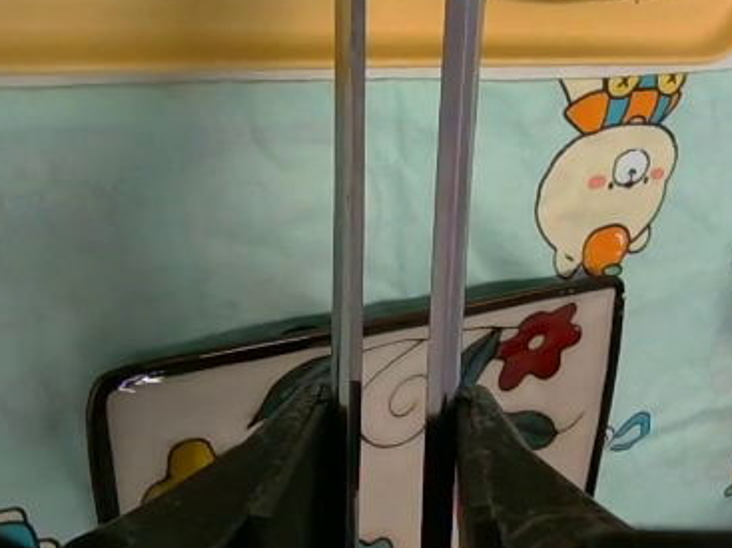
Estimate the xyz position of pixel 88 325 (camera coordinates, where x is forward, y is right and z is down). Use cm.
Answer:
(24.4, -8.4, 1.6)

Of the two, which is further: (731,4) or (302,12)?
(731,4)

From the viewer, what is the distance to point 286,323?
10.72 inches

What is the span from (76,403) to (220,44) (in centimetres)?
11.9

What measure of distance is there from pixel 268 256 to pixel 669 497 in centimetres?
28.8

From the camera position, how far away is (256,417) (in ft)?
0.889

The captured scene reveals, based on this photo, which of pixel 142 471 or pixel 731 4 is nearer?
pixel 142 471

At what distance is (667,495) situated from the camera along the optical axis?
41.9 centimetres

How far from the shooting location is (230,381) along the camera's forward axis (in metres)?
0.257

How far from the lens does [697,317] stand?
1.221 ft

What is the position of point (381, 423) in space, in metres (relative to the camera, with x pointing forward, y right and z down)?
(0.298, 0.006, 0.057)

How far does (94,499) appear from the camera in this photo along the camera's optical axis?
0.252 meters

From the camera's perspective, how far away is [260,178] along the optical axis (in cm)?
25.1

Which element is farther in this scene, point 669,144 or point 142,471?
point 669,144

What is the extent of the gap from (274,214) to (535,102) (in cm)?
10.5

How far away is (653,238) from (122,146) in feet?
0.736

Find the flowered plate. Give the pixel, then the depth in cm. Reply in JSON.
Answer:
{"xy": [605, 367], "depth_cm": 33.3}

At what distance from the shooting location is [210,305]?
25.9 centimetres
